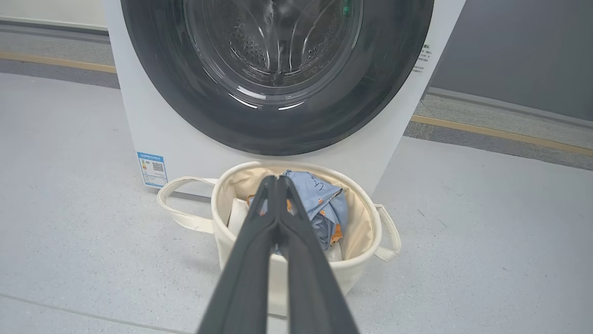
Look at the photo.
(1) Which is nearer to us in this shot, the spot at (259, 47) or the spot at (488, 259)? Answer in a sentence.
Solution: The spot at (259, 47) is closer.
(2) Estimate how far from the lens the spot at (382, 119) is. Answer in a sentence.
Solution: The depth is 502 mm.
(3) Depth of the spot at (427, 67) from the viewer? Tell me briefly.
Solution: Around 435 mm.
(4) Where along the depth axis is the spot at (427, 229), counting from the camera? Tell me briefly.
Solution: Close to 760 mm.
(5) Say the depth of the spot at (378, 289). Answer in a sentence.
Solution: The spot at (378, 289) sits about 584 mm away.
